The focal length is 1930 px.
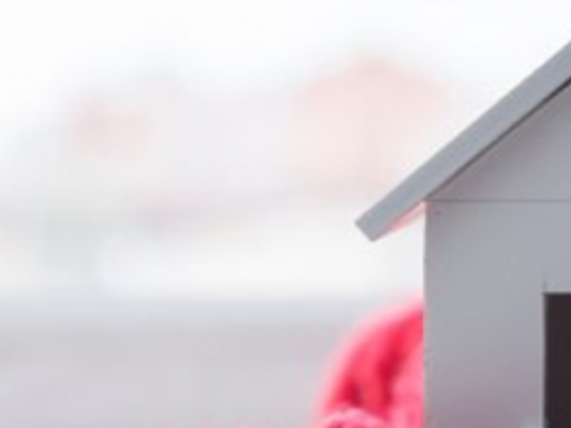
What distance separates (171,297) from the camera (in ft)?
3.68

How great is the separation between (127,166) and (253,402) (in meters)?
0.17

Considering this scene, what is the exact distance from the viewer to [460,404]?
45 cm

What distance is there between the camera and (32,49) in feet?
3.77

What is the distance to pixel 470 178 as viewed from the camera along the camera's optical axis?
1.47 ft

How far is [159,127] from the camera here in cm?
116

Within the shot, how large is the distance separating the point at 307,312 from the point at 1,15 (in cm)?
25

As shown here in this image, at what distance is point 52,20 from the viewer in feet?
3.76

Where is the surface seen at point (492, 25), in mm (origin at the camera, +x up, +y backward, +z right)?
(110, -1129, 121)

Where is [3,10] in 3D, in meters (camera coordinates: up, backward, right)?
(0.12, -1.15, -0.16)

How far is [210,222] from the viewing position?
3.80ft

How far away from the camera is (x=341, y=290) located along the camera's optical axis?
3.74ft

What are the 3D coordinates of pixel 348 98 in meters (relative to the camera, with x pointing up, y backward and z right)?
(0.07, -1.15, 0.04)

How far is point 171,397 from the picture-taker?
1.10 m
